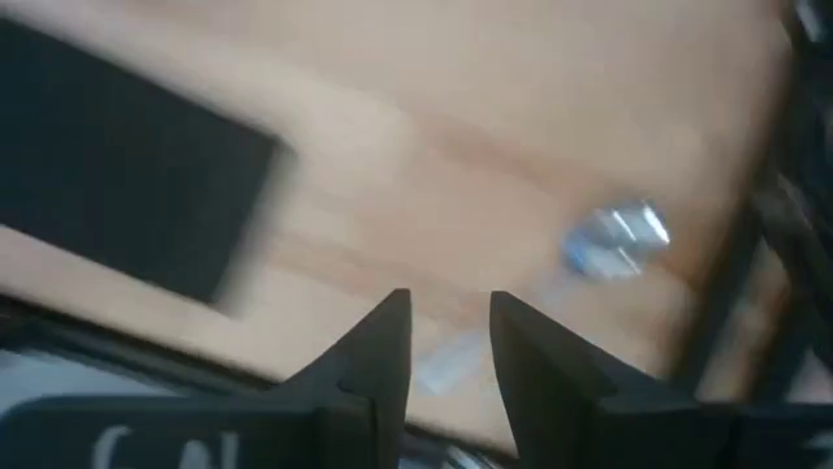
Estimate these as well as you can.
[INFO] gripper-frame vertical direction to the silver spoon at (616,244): down
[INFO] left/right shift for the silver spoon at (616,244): right 11.8 centimeters
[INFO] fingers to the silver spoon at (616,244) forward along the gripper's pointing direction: 15.6 centimeters
